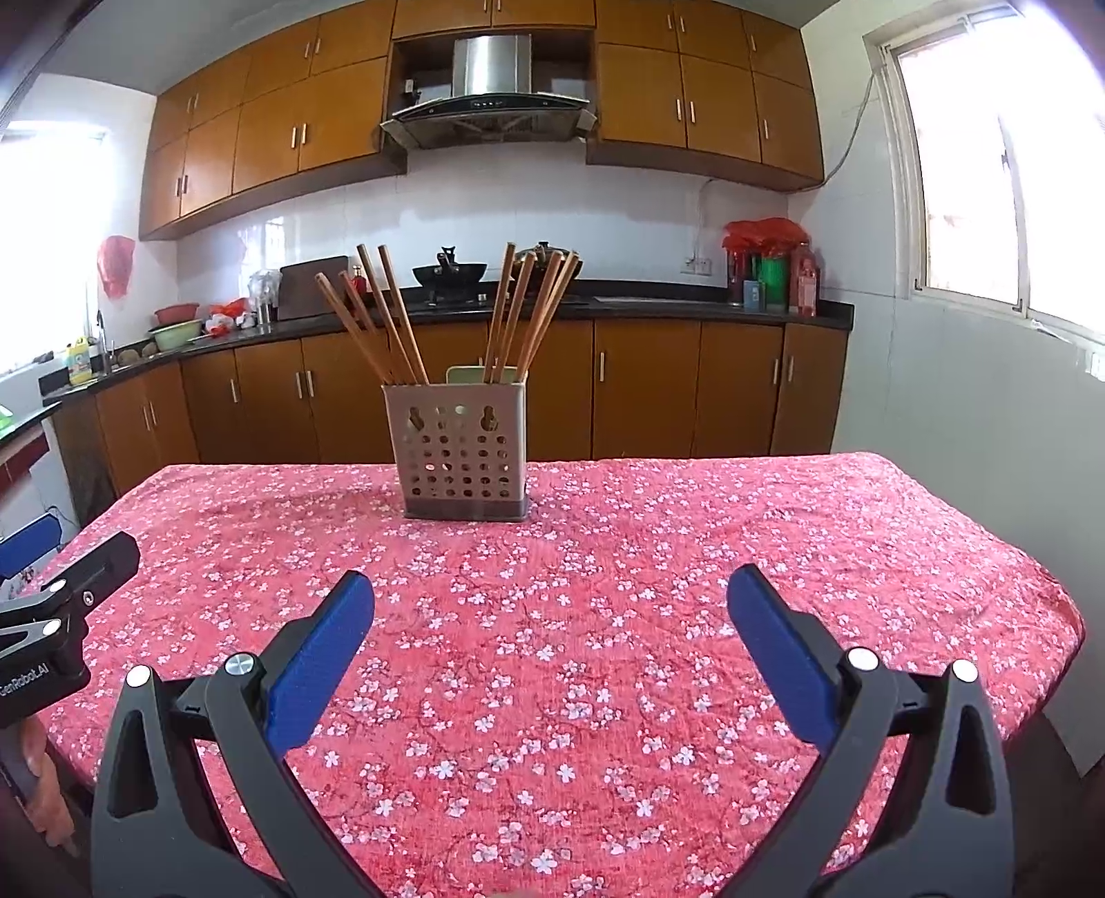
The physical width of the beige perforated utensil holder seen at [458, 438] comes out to 0.131 metres.
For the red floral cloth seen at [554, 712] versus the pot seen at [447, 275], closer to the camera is the red floral cloth.
